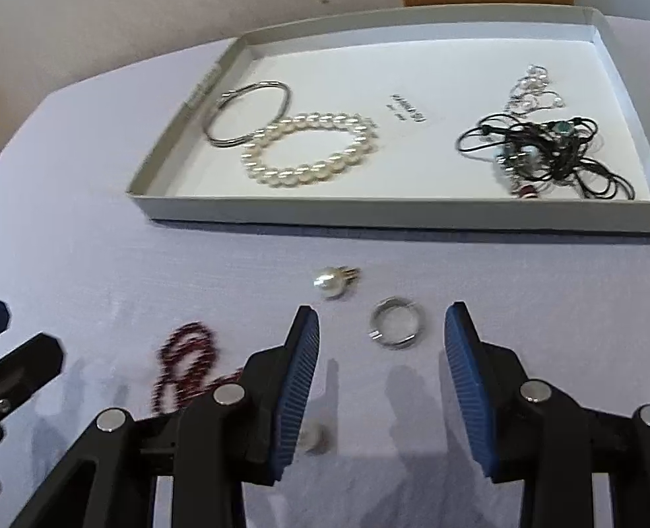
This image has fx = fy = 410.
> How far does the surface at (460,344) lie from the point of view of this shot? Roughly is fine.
Estimated at 99 mm.
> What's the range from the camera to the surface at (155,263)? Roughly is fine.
I'd say 232 mm.
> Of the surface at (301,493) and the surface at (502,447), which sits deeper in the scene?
The surface at (301,493) lies farther out.
